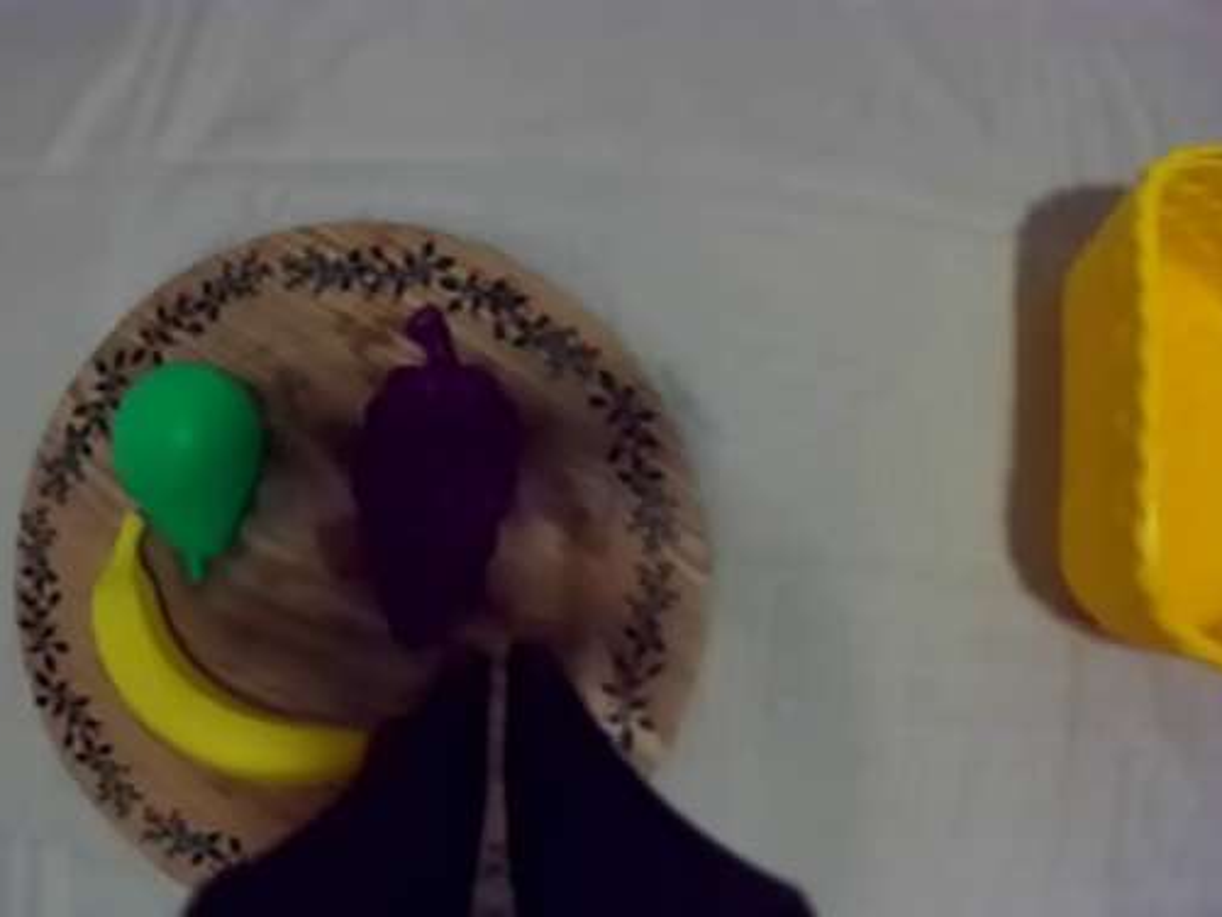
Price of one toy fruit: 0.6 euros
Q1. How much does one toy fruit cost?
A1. One toy fruit costs 0.6 euros.

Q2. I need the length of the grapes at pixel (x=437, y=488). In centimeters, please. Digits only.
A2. 11.0

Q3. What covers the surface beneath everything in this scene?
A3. A pale, whitish cloth

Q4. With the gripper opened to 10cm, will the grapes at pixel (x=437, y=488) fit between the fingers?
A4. yes

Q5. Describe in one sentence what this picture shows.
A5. A dark gripper reaches over a round wooden board holding a toy banana, a green pear-shaped toy and a dark purple bunch of grapes, with part of a yellow basket at the right.

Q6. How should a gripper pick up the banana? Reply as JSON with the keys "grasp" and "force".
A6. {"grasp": "close the fingers across the middle of its curve", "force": "gentle"}

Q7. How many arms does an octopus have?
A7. An octopus has eight arms.

